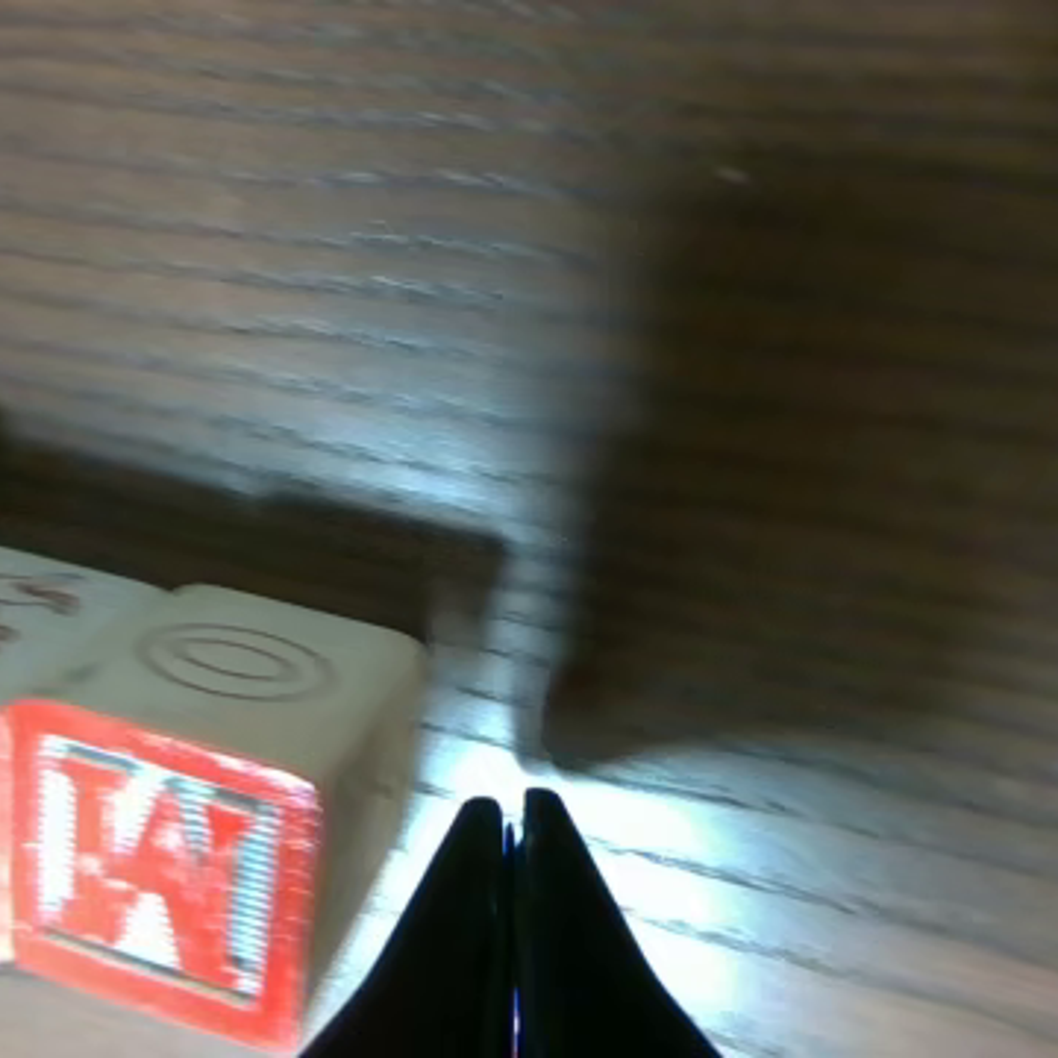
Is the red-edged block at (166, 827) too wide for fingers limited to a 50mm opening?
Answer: no
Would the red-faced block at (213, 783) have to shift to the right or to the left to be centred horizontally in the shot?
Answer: right
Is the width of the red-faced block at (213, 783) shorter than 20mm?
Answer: no
